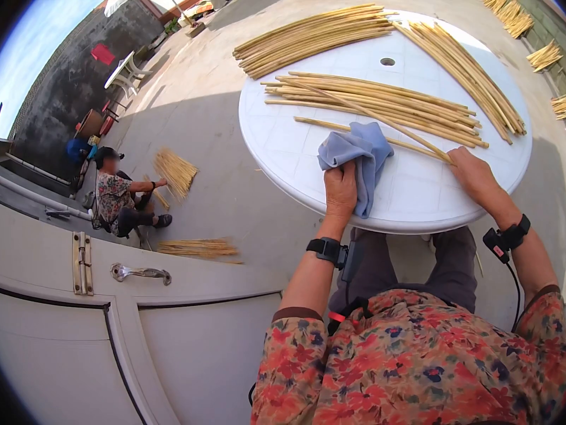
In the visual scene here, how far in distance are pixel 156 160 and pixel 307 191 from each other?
80.02 inches

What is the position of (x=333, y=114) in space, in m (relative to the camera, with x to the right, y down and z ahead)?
(0.115, -0.228, 0.461)

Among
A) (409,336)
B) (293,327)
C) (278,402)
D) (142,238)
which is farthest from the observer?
(142,238)

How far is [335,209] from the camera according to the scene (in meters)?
0.359

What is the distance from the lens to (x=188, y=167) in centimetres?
163.0

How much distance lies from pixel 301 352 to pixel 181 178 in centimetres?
169.5

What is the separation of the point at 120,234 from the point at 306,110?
183.1 cm

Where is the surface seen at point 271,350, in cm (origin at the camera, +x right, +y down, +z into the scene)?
(-1.7, 18.2, 24.7)

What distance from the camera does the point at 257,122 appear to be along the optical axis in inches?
20.98

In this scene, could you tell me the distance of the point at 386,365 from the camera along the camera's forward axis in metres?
0.168

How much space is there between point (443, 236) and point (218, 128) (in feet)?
5.422

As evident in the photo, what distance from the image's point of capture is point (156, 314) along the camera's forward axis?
13.32 inches

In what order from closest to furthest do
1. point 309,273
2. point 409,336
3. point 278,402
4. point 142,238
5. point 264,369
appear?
1. point 278,402
2. point 409,336
3. point 264,369
4. point 309,273
5. point 142,238

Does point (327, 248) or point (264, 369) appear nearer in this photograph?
point (264, 369)

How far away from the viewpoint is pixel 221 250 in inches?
52.42

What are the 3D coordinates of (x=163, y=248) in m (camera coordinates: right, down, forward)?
(-1.006, 0.298, 1.618)

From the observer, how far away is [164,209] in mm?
1681

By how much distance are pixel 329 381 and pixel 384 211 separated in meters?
0.304

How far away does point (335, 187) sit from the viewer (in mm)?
350

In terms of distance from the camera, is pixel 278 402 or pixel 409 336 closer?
pixel 278 402

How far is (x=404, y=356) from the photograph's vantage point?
0.169 meters

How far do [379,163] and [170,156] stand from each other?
1.913 metres
